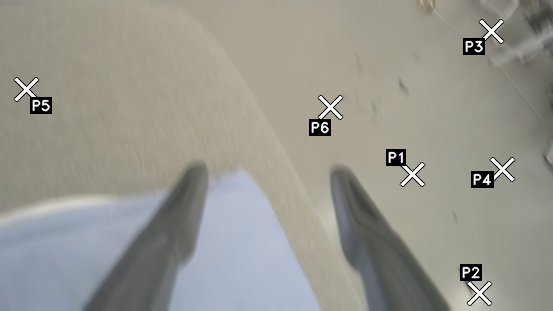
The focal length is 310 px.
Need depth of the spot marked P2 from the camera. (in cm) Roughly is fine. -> 103 cm from the camera.
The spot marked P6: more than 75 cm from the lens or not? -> Yes.
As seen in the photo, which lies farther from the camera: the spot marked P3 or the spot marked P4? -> the spot marked P3
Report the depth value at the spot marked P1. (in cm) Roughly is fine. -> 112 cm, roughly.
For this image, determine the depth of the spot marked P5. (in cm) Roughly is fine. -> About 24 cm from the camera.
